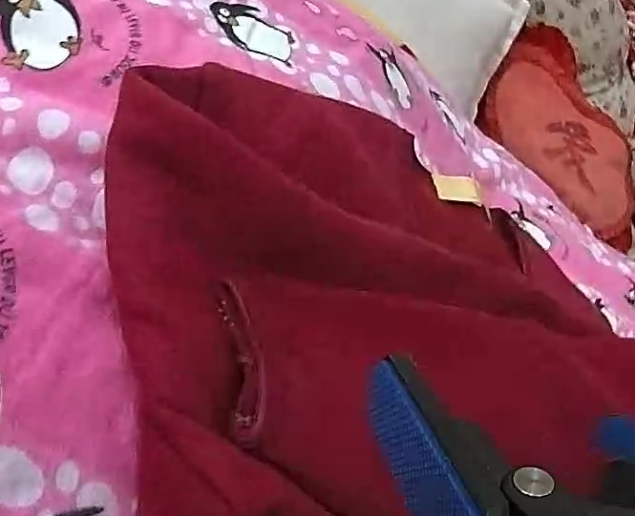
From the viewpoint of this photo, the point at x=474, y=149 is 503 mm away.
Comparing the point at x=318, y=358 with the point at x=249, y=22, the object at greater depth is the point at x=249, y=22.
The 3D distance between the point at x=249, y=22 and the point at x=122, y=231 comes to 164 mm.
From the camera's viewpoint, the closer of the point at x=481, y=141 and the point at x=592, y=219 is the point at x=481, y=141.
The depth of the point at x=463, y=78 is 824 mm.
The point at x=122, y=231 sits 186 mm from the camera.
